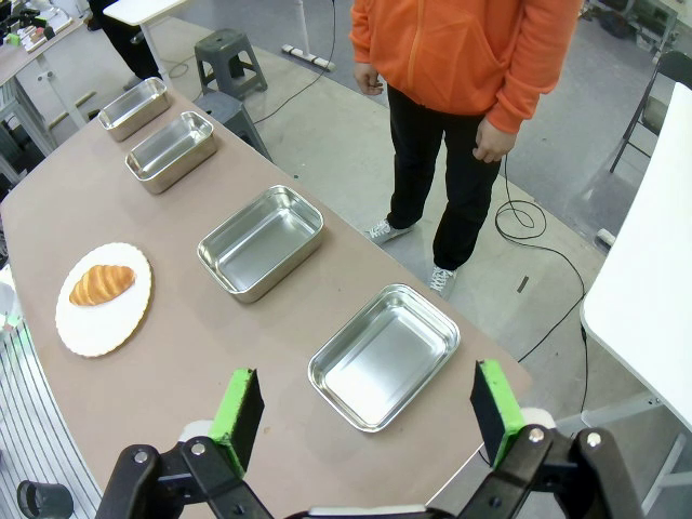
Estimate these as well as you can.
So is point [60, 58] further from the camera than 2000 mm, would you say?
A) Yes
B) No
A) Yes
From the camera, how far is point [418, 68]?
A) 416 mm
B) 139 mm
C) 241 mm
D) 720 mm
D) 720 mm
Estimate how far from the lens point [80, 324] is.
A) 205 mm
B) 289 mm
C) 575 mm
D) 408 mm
C) 575 mm
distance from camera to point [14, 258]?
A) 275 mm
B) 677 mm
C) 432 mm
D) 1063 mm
B) 677 mm
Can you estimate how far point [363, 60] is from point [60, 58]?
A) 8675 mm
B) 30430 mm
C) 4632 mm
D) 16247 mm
C) 4632 mm
